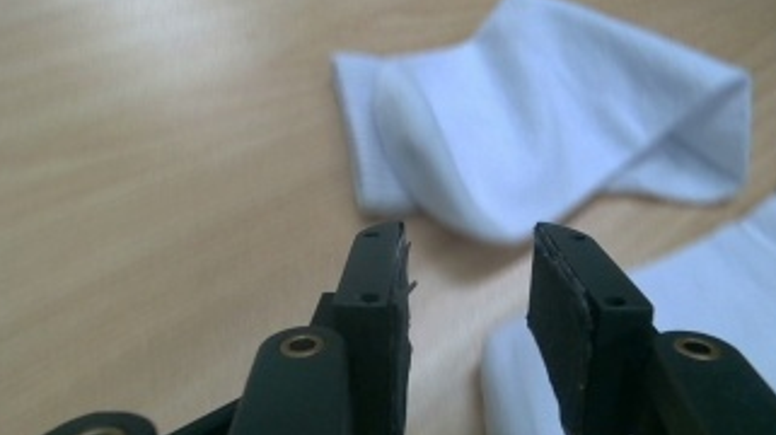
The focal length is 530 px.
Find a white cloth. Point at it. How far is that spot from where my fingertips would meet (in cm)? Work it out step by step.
Where the fingertips would meet: pixel (482, 289), depth ~ 11.2 cm
White cloth: pixel (569, 107), depth ~ 18.7 cm
Forward = object depth - fingertip depth = 18.7 - 11.2 = 7.5 cm
Right of the fingertips ~ 3.8 cm
Down from the fingertips ~ -6.4 cm
Straight-line distance = sqrt(forward**2 + right**2 + down**2) = sqrt(7.5**2 + 3.8**2 + (-6.4)**2) = 10.6 cm
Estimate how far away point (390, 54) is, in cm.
21.3
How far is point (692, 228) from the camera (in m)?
0.19
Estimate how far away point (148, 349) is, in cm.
14.5
